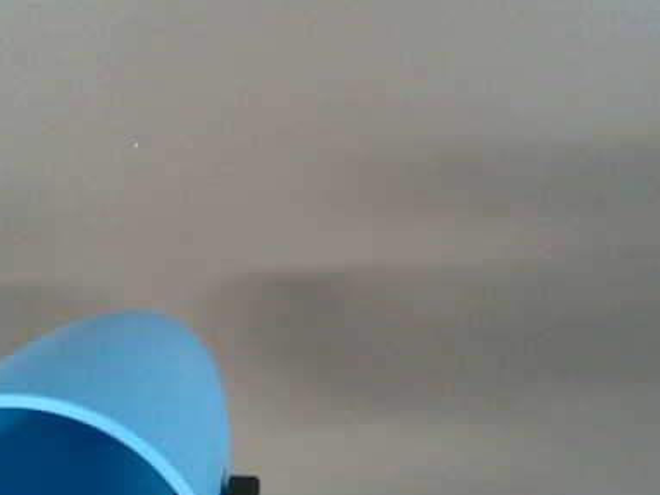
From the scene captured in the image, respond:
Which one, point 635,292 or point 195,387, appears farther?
point 635,292

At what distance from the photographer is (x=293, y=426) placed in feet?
1.142

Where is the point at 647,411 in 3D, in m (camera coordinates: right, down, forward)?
(0.164, 0.085, 0.358)

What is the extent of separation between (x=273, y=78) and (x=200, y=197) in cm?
6.4

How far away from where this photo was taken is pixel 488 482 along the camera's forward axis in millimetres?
365

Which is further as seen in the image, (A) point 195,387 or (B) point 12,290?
(B) point 12,290

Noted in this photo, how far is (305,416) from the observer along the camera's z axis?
13.65 inches

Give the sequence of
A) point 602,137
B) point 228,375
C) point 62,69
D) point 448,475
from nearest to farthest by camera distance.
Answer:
point 62,69, point 602,137, point 228,375, point 448,475

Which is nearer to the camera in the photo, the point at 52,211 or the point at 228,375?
the point at 52,211

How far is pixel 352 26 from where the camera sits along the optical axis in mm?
294

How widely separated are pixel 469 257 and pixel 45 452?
8.22 inches

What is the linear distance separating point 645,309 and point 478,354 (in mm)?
83

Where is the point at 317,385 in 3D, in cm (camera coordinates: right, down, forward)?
(-0.7, 7.1, 34.2)

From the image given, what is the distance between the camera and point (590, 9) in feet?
0.981

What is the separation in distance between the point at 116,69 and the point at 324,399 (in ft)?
0.623

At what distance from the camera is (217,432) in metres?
0.179

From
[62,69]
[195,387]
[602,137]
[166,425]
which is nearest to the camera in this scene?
[166,425]

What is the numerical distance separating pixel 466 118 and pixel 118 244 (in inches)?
6.77

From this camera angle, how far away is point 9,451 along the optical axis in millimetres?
191

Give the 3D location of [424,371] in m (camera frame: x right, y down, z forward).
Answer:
(0.048, 0.063, 0.343)

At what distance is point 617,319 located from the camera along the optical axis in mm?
342

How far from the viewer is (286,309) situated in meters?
0.329

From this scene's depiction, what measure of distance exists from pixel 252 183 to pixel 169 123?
0.152ft
